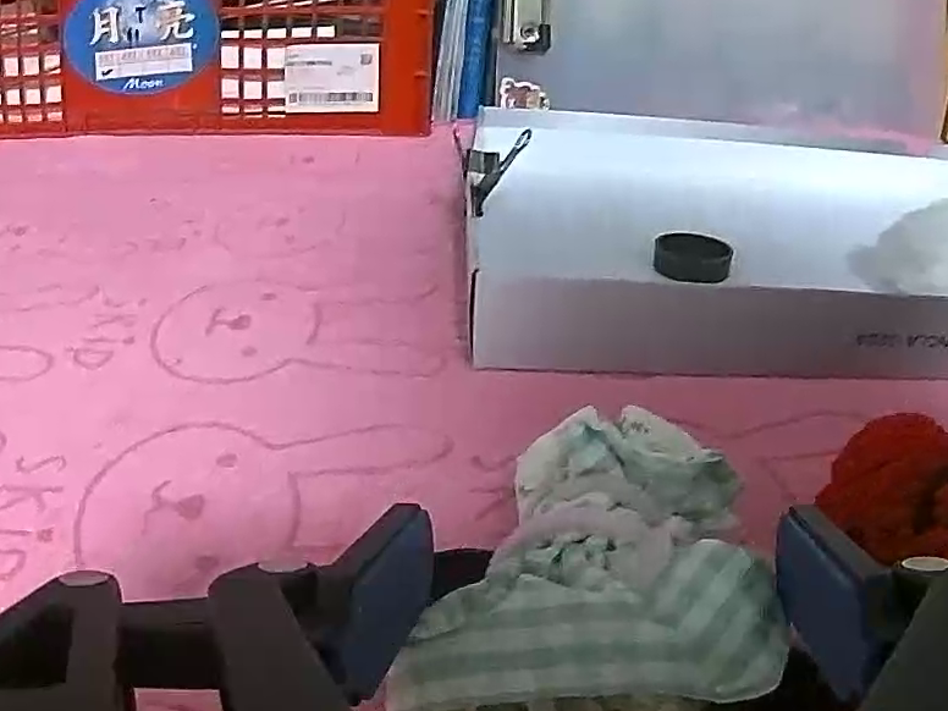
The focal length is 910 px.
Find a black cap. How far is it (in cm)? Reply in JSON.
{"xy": [690, 257], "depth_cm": 37.8}
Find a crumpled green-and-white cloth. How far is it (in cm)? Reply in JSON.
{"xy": [615, 572], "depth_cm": 14.4}
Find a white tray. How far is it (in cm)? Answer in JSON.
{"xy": [810, 342], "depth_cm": 30.2}
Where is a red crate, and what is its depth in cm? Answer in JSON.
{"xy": [163, 22], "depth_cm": 49.2}
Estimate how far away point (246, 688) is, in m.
0.071
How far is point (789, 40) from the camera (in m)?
0.585
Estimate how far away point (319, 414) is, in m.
0.260
